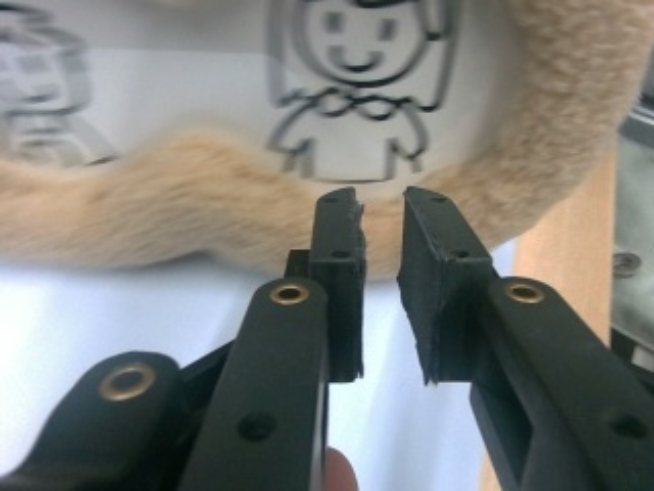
[INFO] the surface at (221,254) depth (from camera): 13.6 centimetres.
[INFO] sensor-to-surface at (565,62) distance: 9.8 centimetres.
[INFO] line length the surface at (444,324) to the surface at (565,62): 6.7 centimetres.
[INFO] nearer of the surface at (407,442) and the surface at (544,369): The surface at (544,369).
[INFO] nearest to cam (the surface at (444,324)|the surface at (39,172)): The surface at (444,324).
[INFO] sensor-to-surface at (43,371) distance: 14.1 centimetres.
[INFO] real distance the surface at (544,369) to the surface at (39,172): 14.1 centimetres.
